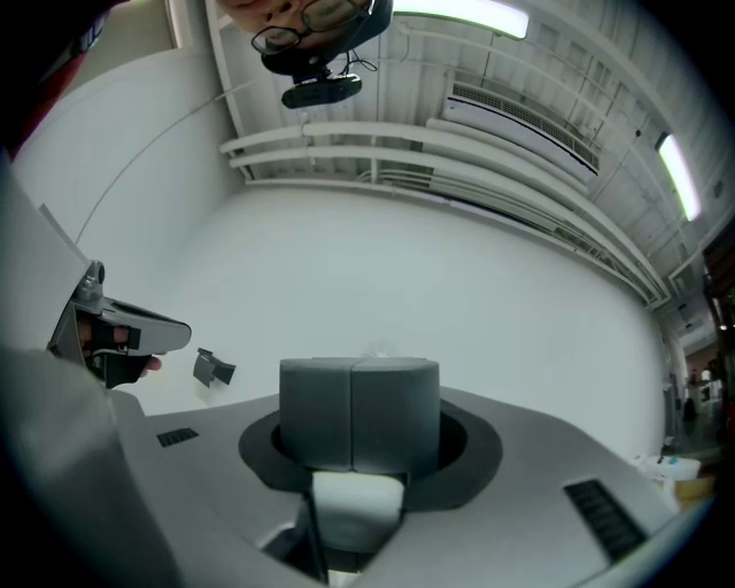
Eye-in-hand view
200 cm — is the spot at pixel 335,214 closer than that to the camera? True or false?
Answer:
true
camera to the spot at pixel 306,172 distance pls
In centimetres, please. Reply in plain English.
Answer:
Relative to the camera, the spot at pixel 306,172 sits at a depth of 141.8 cm.
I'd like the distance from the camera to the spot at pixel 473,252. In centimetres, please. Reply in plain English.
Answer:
The spot at pixel 473,252 is at a depth of 96.2 cm.
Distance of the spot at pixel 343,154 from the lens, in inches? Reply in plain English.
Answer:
Along the camera's viewing axis, the spot at pixel 343,154 is 38.4 in out.
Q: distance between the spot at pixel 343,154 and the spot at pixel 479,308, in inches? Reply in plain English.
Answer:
The segment joining the spot at pixel 343,154 and the spot at pixel 479,308 has a length of 50.5 in.
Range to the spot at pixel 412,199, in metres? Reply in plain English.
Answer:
Along the camera's viewing axis, the spot at pixel 412,199 is 1.203 m out.
